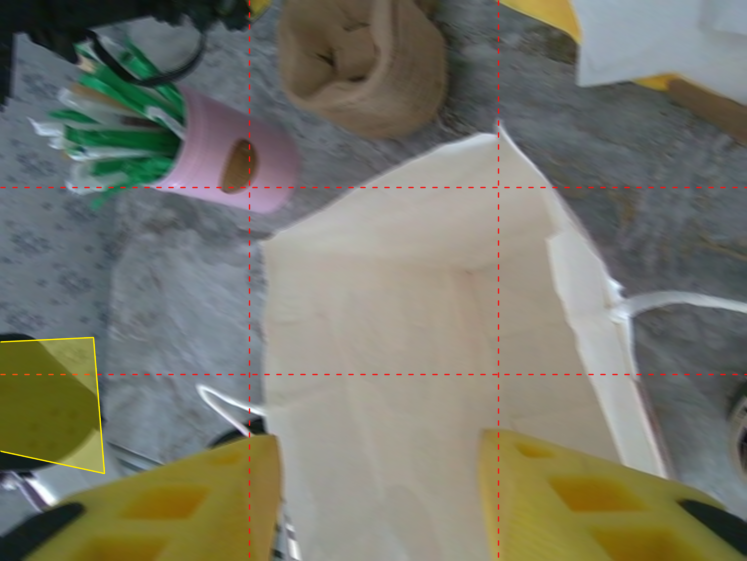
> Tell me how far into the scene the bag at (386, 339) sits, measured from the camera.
0.278m
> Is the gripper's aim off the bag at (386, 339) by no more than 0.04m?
No
